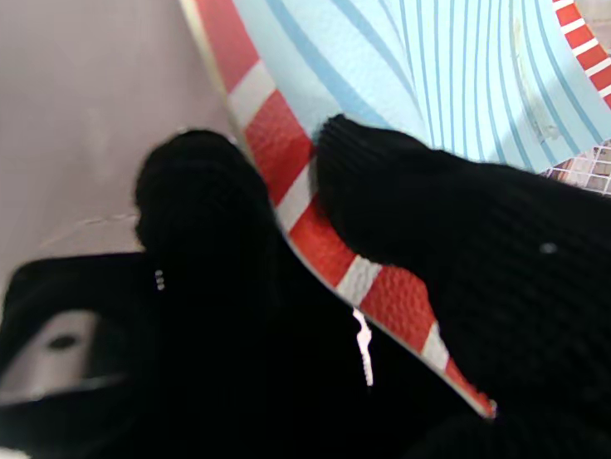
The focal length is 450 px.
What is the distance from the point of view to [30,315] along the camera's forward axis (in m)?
0.07

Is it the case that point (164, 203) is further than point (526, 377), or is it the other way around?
point (164, 203)

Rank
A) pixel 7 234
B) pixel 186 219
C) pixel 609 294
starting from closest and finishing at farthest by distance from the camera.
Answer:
pixel 609 294 < pixel 186 219 < pixel 7 234

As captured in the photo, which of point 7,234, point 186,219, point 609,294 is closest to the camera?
point 609,294

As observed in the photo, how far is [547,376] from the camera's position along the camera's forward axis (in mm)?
56

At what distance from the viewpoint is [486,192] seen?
6.8 cm

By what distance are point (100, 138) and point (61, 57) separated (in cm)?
2.0

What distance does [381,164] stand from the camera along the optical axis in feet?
0.30

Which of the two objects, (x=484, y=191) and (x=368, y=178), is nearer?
(x=484, y=191)

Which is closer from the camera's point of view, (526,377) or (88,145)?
(526,377)

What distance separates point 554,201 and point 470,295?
0.061ft

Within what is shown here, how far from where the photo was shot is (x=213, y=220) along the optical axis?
0.08 meters

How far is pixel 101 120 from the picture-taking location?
11.9 cm

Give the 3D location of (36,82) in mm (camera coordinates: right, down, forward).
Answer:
(-60, -33, 107)

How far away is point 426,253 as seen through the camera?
0.248 feet

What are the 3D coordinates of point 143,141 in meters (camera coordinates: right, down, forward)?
(-0.043, -0.024, 0.127)

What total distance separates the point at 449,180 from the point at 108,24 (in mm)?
92

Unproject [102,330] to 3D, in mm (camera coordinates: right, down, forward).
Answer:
(-29, 15, 71)

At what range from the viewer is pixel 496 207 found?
2.58 inches

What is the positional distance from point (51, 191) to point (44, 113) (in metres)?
0.02

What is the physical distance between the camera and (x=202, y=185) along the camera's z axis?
3.16 inches

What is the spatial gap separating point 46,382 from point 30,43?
0.08 metres
